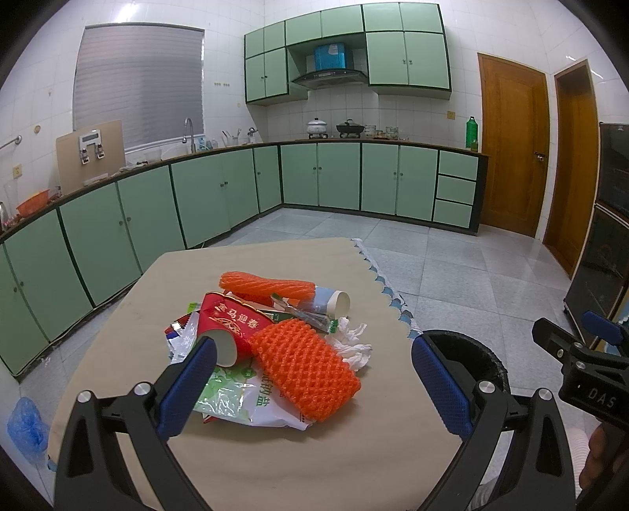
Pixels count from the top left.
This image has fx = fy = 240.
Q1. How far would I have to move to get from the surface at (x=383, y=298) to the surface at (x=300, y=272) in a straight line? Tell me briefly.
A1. Straight line: 0.176m.

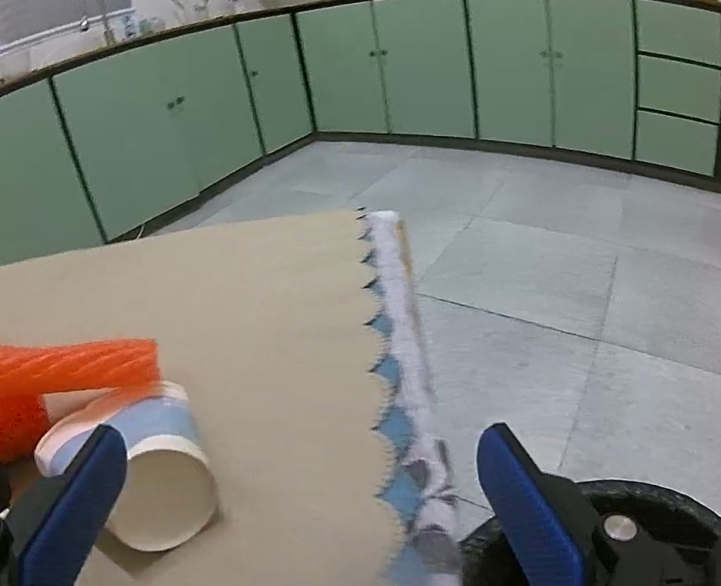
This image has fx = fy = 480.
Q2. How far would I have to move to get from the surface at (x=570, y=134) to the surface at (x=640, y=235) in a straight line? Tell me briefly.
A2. Straight line: 0.689m.

